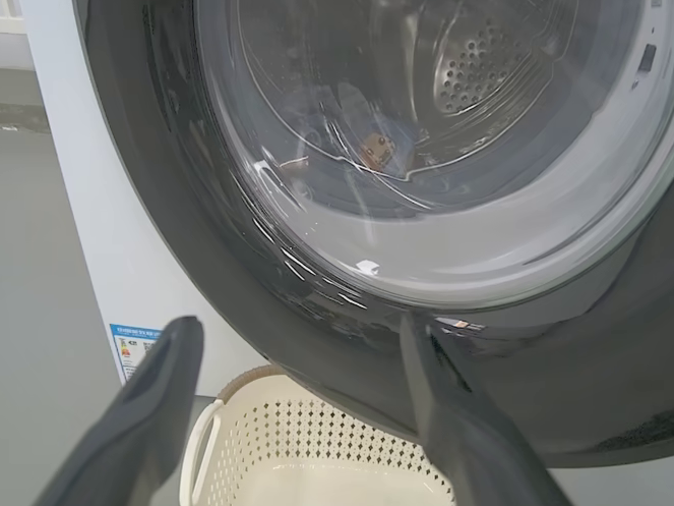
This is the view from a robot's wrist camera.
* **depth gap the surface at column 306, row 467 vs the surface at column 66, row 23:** 22 centimeters
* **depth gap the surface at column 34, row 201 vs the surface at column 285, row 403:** 36 centimeters
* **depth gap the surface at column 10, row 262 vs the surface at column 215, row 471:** 32 centimeters
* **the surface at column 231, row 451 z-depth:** 51 centimeters
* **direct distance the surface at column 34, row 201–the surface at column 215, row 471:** 69 centimeters
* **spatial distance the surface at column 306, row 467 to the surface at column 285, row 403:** 9 centimeters
